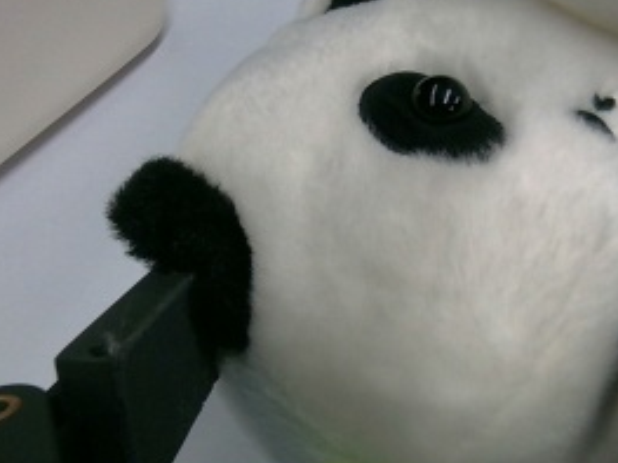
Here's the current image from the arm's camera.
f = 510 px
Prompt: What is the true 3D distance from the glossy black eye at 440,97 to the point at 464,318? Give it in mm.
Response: 35 mm

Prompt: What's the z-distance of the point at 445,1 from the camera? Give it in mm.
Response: 87 mm

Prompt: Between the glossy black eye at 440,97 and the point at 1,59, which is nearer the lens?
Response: The glossy black eye at 440,97

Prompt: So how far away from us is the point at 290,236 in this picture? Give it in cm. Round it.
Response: 8 cm

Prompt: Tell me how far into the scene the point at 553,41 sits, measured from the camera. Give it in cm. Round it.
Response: 8 cm

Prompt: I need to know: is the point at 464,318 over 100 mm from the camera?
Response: No

